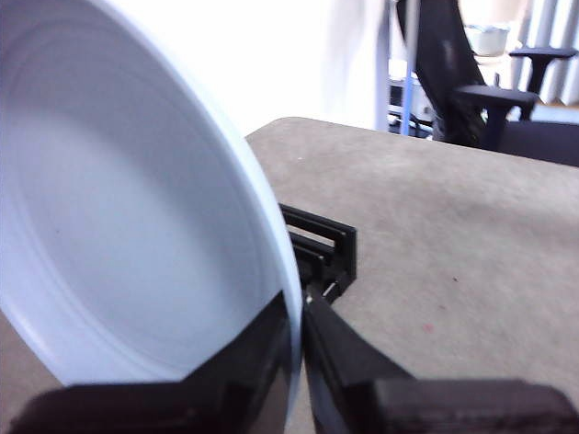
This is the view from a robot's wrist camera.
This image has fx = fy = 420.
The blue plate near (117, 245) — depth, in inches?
6.8 in.
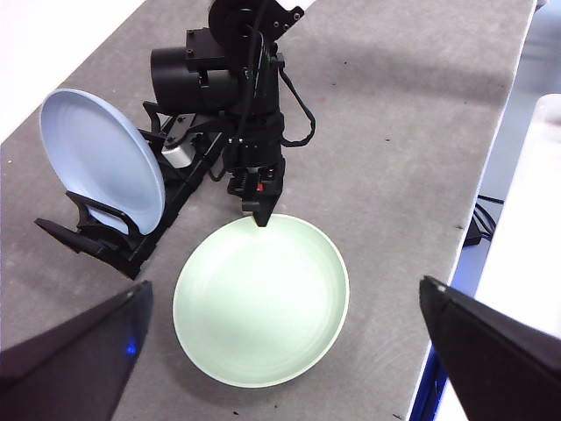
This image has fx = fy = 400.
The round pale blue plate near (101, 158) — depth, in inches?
20.1 in.
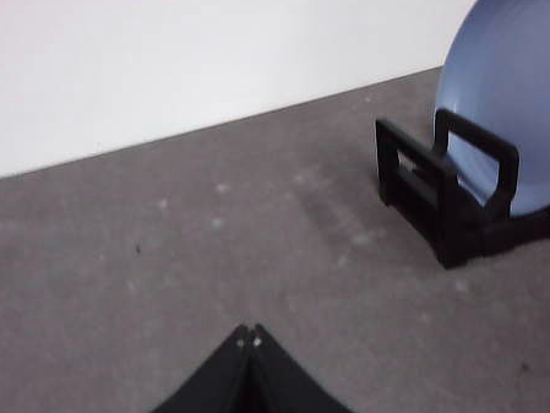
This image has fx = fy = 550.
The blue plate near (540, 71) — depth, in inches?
16.9 in.
